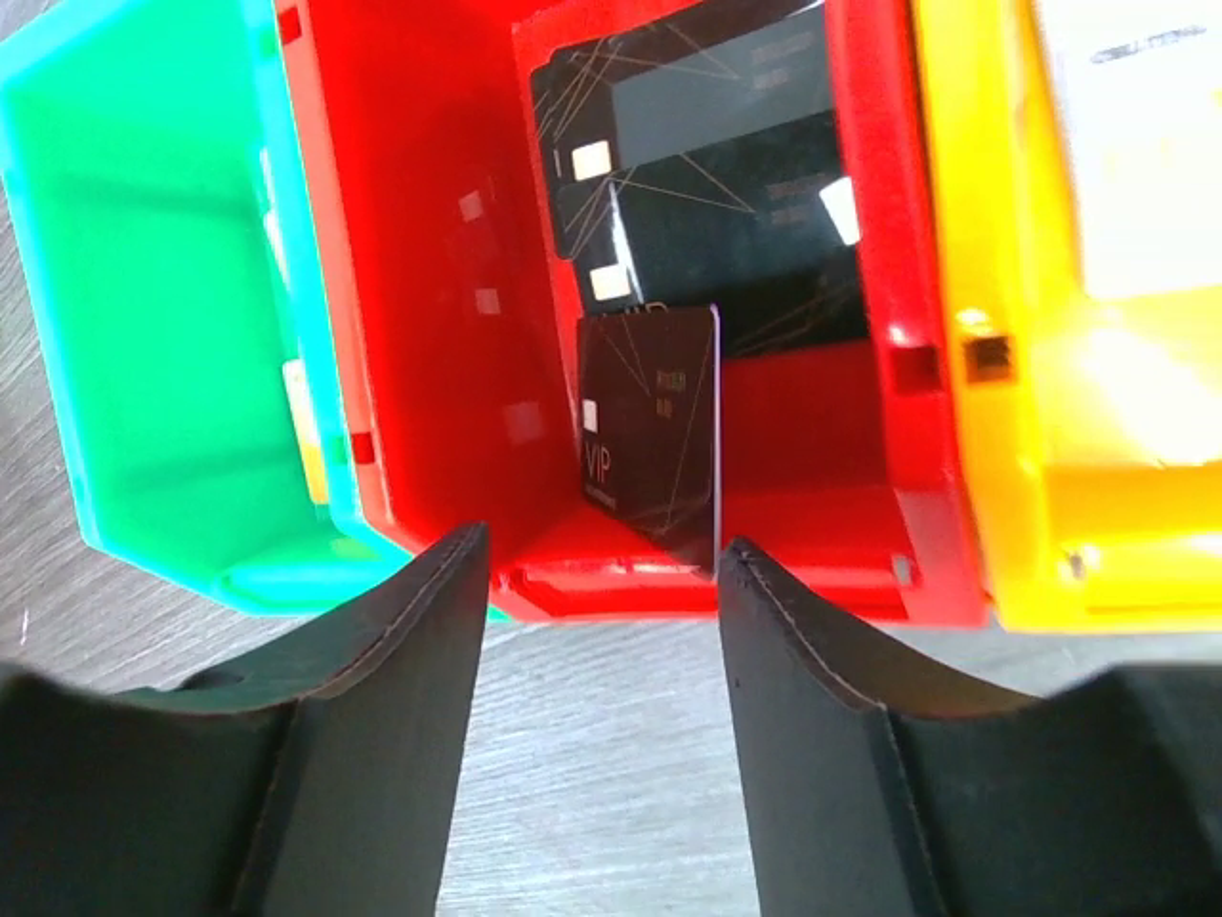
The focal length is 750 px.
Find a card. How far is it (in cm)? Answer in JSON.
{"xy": [652, 363], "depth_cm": 18.1}
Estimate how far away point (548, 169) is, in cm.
20.7
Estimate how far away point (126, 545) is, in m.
0.23
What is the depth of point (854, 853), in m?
0.07
